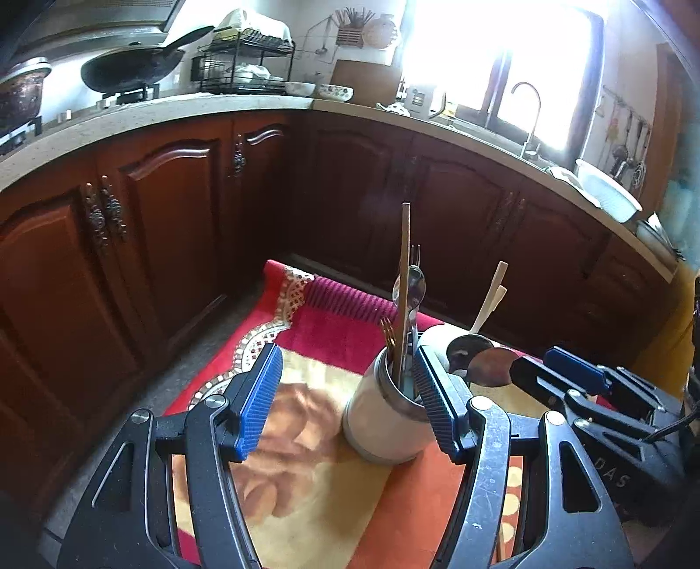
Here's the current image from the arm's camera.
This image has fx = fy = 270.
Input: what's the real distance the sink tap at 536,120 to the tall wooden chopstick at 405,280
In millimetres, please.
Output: Approx. 1269 millimetres
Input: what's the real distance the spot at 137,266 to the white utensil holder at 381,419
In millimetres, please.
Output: Approx. 618 millimetres
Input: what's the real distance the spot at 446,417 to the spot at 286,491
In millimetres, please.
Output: Approx. 228 millimetres
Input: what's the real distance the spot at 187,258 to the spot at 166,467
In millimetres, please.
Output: Approx. 727 millimetres
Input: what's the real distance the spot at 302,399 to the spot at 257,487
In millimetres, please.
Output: Approx. 120 millimetres
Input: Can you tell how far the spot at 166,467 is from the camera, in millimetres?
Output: Approx. 59 millimetres
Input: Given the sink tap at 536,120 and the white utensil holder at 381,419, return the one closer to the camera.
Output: The white utensil holder
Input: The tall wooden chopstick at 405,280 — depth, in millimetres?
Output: Approx. 204 millimetres
